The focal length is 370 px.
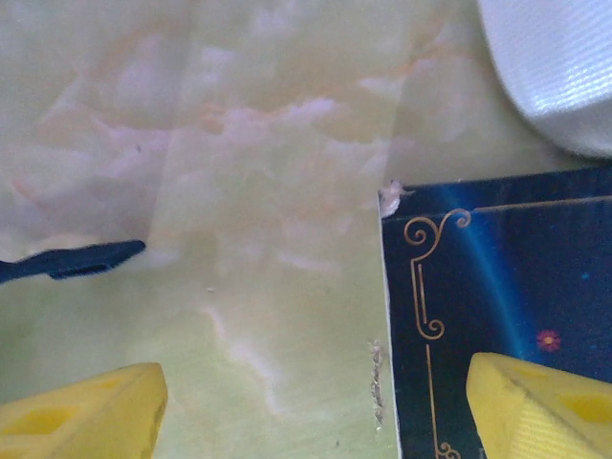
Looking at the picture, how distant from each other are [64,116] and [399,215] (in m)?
0.11

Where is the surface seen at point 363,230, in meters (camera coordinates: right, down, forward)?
(0.016, 0.000, 0.111)

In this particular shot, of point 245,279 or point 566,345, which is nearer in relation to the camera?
point 566,345

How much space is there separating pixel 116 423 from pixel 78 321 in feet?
0.22

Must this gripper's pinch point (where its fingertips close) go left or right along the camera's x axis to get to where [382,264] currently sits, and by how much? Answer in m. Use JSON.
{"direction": "right", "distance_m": 0.020}

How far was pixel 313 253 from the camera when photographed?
0.11 metres

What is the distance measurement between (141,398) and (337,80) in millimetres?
98

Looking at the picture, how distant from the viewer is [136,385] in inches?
3.15

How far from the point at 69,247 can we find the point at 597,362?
6.29 inches

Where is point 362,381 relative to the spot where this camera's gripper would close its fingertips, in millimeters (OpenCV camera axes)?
(15, 9, 19)

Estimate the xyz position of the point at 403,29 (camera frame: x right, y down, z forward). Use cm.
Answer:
(2.8, -5.9, 10.8)

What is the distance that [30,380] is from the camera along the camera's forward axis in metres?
0.13

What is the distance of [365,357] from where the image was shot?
112mm

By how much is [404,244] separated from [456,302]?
0.066 feet

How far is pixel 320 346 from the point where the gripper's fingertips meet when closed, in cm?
2.1

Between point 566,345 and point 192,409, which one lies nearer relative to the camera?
point 566,345

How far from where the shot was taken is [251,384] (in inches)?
4.60

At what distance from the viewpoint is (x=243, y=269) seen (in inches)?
4.58

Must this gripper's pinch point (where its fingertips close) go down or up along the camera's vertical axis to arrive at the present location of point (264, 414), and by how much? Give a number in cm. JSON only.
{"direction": "down", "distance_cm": 2.2}

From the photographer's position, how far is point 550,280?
9.4cm

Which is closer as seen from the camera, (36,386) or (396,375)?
(396,375)

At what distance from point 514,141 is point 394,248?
0.153ft

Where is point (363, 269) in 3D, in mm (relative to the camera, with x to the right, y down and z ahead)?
(16, 12, 111)

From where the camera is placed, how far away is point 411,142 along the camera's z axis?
10.8 centimetres

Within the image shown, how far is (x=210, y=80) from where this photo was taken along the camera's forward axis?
11.6 cm
